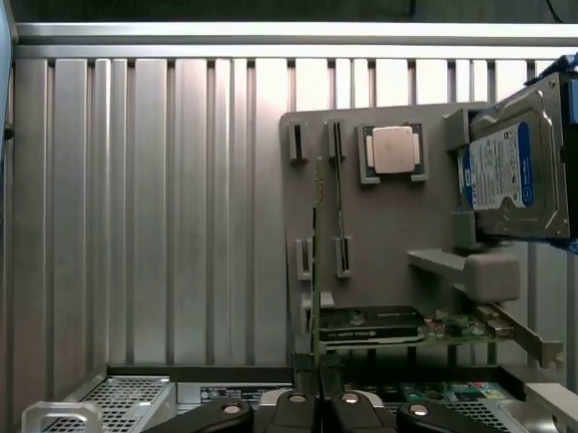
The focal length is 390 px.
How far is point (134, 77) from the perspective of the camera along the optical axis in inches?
15.59

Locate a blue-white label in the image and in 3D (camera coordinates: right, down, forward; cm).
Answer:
(506, 175), at (16.3, -3.1, 29.0)

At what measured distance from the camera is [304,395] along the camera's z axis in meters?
0.110

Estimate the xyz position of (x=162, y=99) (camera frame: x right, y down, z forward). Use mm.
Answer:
(-125, -116, 390)

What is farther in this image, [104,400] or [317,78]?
[317,78]

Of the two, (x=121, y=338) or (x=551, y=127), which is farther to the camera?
(x=121, y=338)

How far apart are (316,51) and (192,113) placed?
138 mm

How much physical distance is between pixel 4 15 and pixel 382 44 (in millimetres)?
353

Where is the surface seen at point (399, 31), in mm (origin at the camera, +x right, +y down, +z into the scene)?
(111, -185, 389)

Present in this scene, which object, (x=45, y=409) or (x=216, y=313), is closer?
(x=45, y=409)

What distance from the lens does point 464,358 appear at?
377mm

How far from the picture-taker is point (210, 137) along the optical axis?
0.390m

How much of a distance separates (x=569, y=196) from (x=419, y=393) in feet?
0.685

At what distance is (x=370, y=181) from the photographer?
14.48 inches

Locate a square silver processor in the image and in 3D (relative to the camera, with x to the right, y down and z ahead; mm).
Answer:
[395, 150], at (100, -62, 365)

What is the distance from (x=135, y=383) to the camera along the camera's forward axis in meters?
0.364

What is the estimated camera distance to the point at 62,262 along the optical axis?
388 millimetres

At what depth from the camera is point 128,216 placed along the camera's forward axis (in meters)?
0.388

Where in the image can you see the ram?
(316, 275)

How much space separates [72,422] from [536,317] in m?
0.421
